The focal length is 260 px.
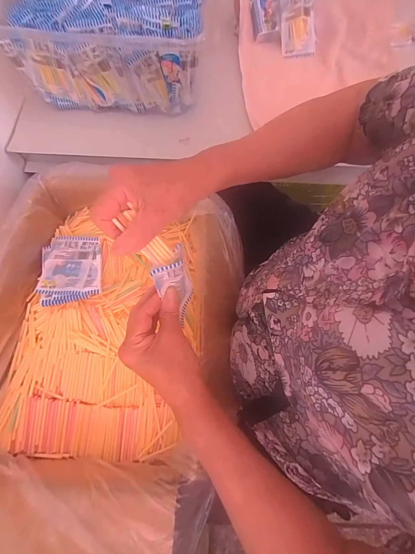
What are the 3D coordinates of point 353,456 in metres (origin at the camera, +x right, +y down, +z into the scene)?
(0.097, 0.120, 0.173)

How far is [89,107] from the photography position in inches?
18.26

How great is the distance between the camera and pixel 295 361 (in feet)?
0.76

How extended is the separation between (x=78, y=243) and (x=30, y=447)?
288mm

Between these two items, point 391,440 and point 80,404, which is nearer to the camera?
point 391,440

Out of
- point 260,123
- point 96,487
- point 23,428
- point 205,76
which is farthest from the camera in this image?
point 260,123

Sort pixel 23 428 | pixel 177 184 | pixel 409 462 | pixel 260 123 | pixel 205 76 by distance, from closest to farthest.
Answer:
pixel 409 462 → pixel 177 184 → pixel 23 428 → pixel 205 76 → pixel 260 123

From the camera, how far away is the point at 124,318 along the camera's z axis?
396 mm

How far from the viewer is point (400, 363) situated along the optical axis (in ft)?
0.51

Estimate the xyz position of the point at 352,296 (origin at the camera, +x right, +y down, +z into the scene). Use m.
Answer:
(0.114, 0.016, 0.203)

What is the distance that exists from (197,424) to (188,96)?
47.8cm

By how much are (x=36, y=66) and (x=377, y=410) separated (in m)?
0.60

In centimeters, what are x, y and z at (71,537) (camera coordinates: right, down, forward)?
(-13.5, 25.7, 25.6)

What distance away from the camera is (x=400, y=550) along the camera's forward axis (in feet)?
0.56

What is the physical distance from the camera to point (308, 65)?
20.58 inches

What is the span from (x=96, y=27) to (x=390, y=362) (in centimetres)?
54.3

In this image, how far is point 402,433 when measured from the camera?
15.7 cm

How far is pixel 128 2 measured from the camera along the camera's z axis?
0.42 meters

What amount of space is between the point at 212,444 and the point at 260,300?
159 mm

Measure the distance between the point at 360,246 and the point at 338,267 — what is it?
0.99 inches

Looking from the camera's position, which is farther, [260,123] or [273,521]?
[260,123]

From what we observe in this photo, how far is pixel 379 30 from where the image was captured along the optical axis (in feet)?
1.76

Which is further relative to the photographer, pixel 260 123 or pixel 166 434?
pixel 260 123
